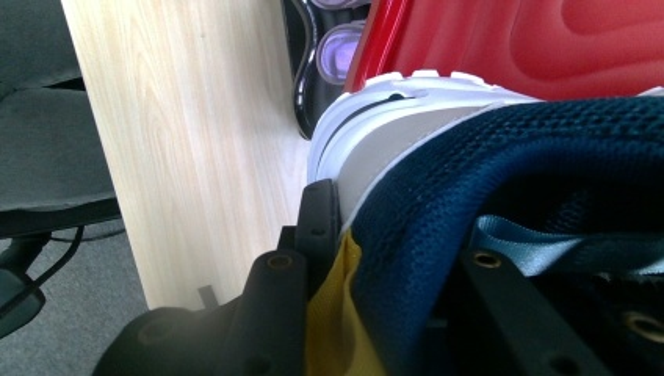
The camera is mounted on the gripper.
From this vantage point, how far off is the surface at 268,115?
a: 482 millimeters
b: 1011 millimeters
a
what is distance of the surface at 230,226 to the camera
a: 2604 millimeters
b: 1512 millimeters
c: 878 millimeters
d: 509 millimeters
d
Please report the distance between the lens and the surface at 50,289.
a: 1104 millimeters
b: 2286 millimeters
a
closer one? the surface at 122,292 / the surface at 102,16
a: the surface at 102,16
b: the surface at 122,292
a
The surface at 102,16 is how far from the surface at 268,115?
a: 227 millimeters
b: 360 millimeters
c: 143 millimeters
d: 90 millimeters
a
Work out how far the surface at 122,292 is from the surface at 193,265.
a: 409 millimeters
b: 1805 millimeters
c: 860 millimeters
c
